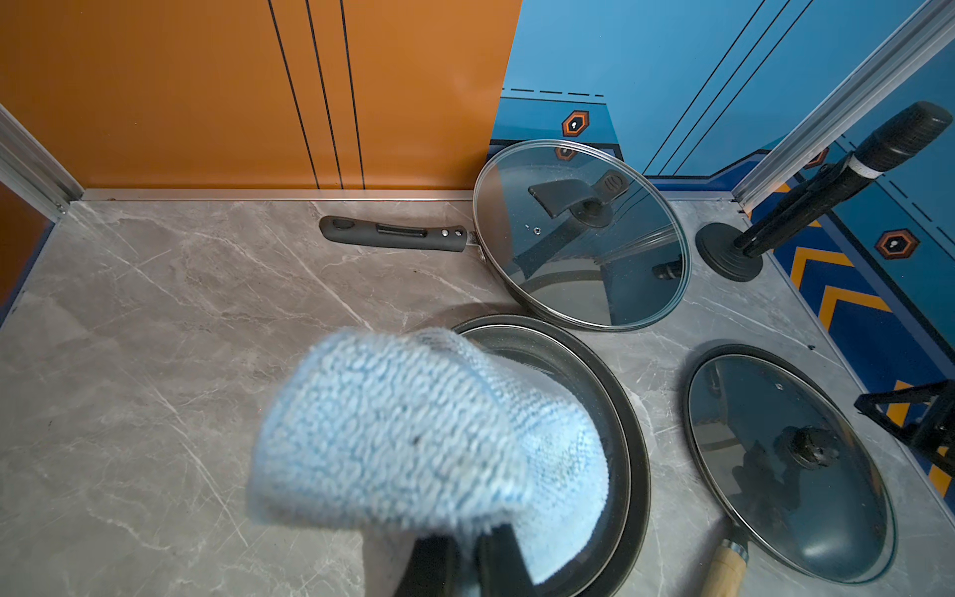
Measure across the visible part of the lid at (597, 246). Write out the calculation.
Physical size: about 30.9 cm
Edges: (482, 170), (679, 301)
Size in the image = sqrt((679 - 482)^2 + (301 - 170)^2) = 237 px
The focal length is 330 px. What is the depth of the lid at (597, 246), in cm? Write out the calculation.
Distance from the camera = focal length * physical size / size in the image = 330 * 30.9 / 237 = 43.0 cm
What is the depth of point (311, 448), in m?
0.072
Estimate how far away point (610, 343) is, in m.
0.477
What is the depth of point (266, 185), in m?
0.530
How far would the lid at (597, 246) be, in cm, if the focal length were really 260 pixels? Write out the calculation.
Distance from the camera = focal length * physical size / size in the image = 260 * 30.9 / 237 = 33.9 cm
